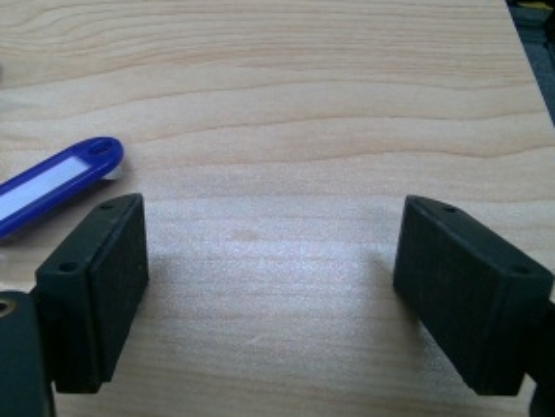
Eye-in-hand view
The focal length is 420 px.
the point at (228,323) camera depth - 10.2 cm
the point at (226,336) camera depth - 10.1 cm
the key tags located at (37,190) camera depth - 10.3 cm
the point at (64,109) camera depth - 12.8 cm
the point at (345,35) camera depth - 15.4 cm
